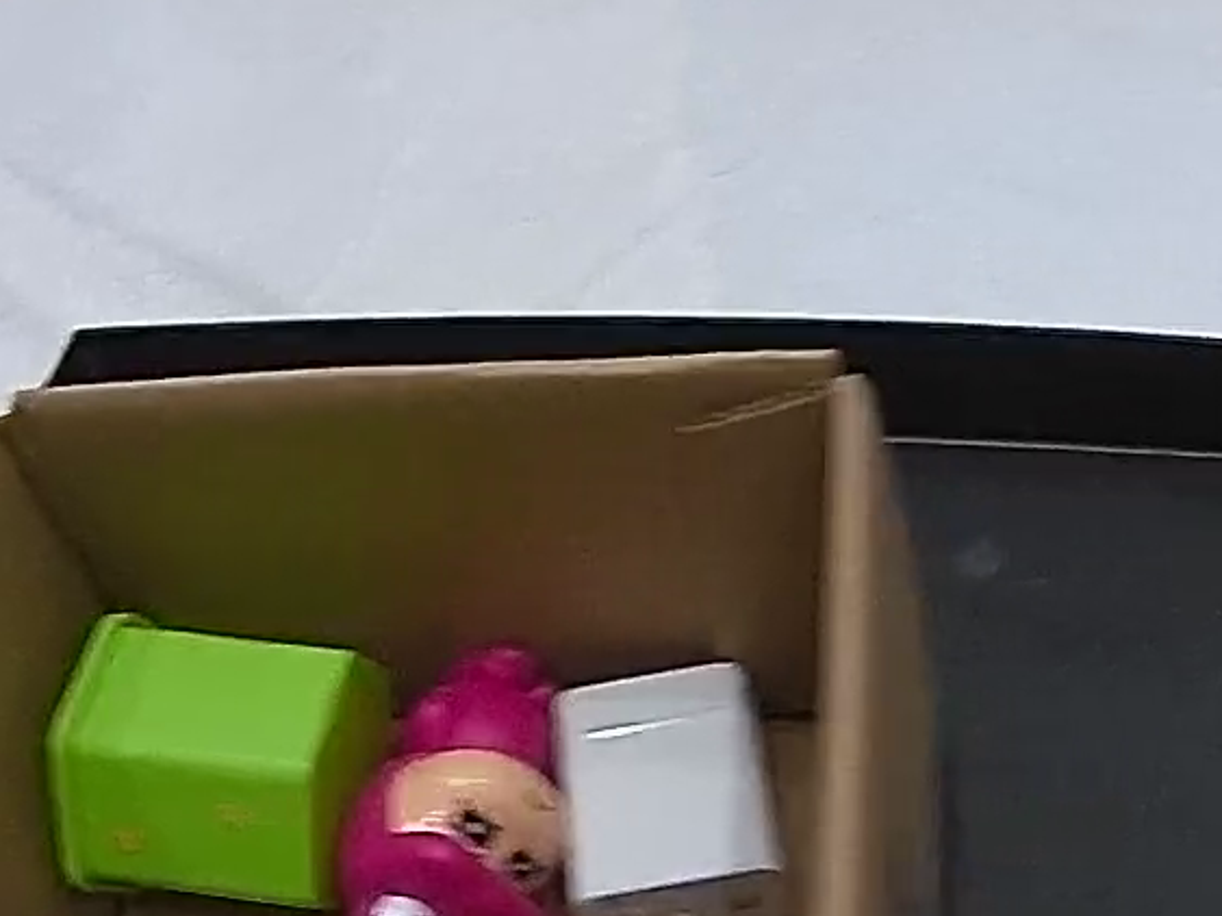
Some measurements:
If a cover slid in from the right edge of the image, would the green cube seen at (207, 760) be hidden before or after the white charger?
after
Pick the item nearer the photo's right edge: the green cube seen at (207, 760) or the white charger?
the white charger
